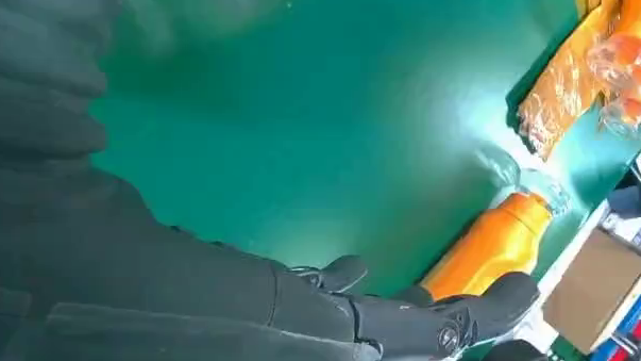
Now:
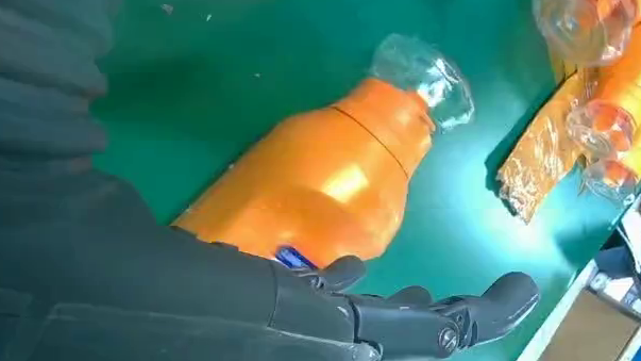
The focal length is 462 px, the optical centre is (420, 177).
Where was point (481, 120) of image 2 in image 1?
[502, 55]
